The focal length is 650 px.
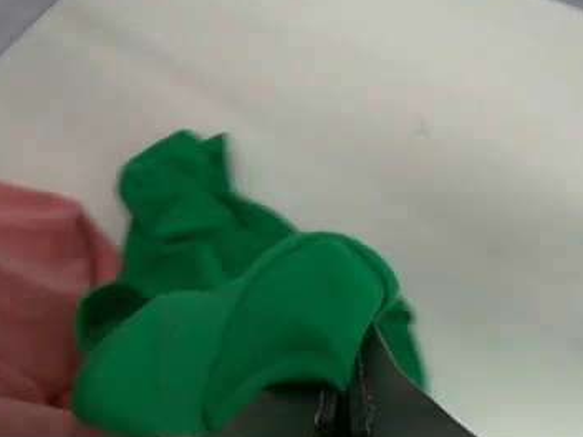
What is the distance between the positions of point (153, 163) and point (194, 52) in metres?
0.152

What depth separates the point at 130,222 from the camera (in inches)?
19.65

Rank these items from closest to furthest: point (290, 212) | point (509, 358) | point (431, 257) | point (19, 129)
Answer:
point (509, 358)
point (431, 257)
point (290, 212)
point (19, 129)

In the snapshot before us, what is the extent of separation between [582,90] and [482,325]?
0.219m

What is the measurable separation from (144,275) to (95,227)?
3.01 inches

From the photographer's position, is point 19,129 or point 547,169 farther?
point 19,129

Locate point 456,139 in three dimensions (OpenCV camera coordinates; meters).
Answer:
(0.133, -0.063, 0.515)

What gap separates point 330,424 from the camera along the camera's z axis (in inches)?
3.38

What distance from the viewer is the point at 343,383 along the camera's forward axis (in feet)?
0.329

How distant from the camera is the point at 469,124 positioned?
20.41 inches

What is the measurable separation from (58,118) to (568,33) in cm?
46.0

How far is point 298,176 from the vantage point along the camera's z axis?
531mm

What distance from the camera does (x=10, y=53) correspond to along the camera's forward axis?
669 millimetres

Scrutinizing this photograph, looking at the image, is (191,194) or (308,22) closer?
(191,194)

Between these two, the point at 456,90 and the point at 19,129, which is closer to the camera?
the point at 456,90

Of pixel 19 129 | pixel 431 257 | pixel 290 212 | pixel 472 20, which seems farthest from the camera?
pixel 19 129

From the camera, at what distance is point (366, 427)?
0.082m

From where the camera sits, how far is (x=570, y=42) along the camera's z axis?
1.755ft

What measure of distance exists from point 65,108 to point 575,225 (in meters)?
0.458

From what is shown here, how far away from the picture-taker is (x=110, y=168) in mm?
576

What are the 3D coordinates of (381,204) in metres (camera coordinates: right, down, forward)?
(0.071, -0.011, 0.503)

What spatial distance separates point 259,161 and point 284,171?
0.080 ft

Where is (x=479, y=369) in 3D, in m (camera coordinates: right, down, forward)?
(0.128, 0.104, 0.427)
